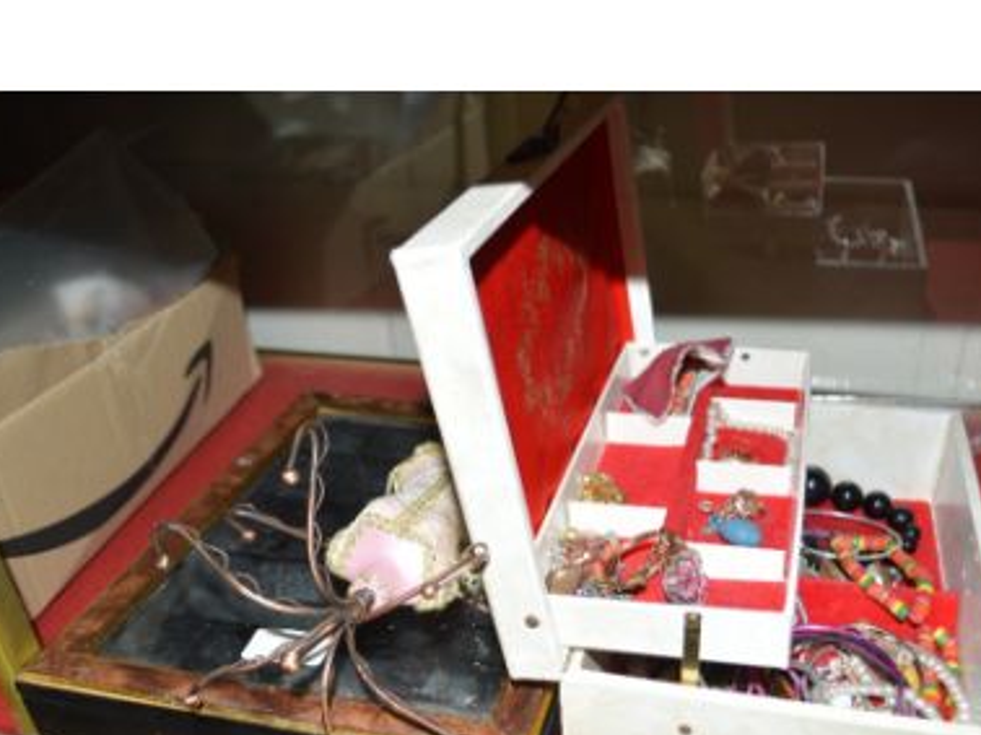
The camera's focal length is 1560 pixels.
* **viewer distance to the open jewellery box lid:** 0.617 m
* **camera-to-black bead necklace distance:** 0.758 m
